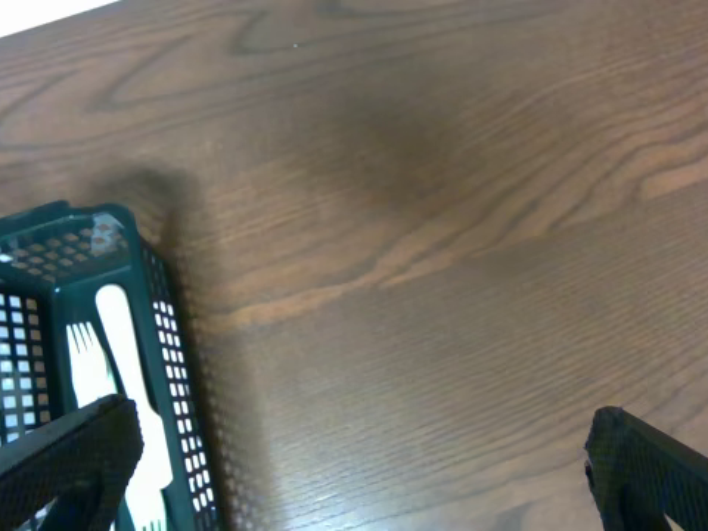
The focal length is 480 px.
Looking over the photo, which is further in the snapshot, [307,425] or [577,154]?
[577,154]

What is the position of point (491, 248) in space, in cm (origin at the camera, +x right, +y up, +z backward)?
(11.1, 1.4, -38.2)

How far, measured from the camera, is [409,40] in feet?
1.424

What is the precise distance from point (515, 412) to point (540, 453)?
3.3cm

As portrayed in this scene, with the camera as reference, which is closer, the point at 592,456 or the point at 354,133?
the point at 592,456

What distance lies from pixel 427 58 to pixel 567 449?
1.125 ft

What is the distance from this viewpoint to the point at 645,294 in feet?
1.201

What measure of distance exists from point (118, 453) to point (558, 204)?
37.4 cm

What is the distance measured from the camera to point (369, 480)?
0.347 meters

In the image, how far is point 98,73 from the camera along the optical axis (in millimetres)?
446

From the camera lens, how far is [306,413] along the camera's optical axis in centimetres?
36.1

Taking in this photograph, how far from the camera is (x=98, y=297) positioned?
0.383m

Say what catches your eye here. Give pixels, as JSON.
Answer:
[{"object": "green basket", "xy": [173, 354]}]

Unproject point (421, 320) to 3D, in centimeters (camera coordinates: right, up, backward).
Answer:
(5.2, -4.3, -37.2)

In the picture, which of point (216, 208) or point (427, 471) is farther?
point (216, 208)

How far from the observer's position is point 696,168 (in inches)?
15.26

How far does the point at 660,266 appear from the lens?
0.371m

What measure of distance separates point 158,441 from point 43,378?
0.326 ft
